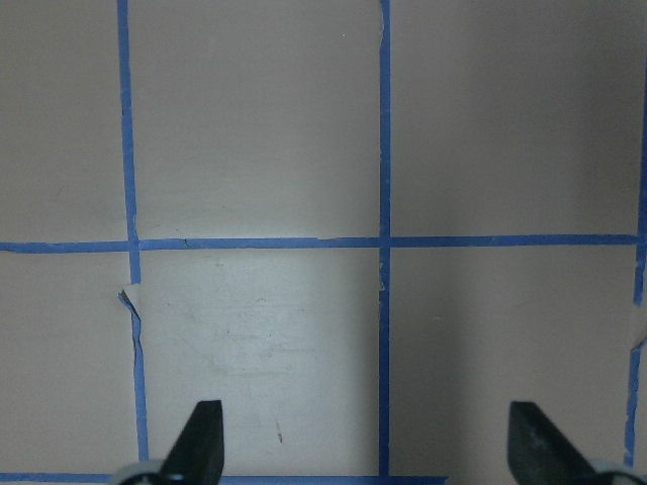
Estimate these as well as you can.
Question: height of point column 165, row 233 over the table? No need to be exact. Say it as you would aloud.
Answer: zero centimetres

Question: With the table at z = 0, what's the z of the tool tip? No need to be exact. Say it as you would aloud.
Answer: twenty-nine centimetres

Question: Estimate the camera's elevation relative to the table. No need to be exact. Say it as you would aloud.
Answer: forty-four centimetres

